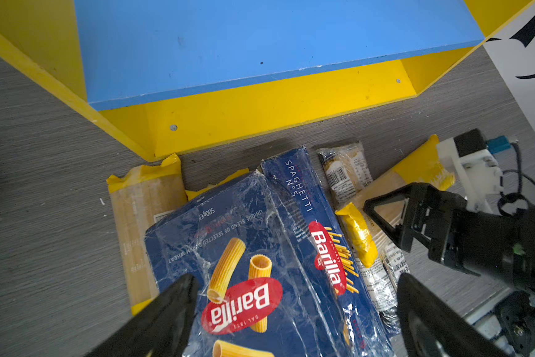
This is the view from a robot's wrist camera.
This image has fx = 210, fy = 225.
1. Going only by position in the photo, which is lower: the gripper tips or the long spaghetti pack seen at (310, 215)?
the gripper tips
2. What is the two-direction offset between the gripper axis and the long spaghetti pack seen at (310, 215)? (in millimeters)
24 millimeters right, then 81 millimeters down
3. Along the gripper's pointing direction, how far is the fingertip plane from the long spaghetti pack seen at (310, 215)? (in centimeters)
~14.8 centimeters
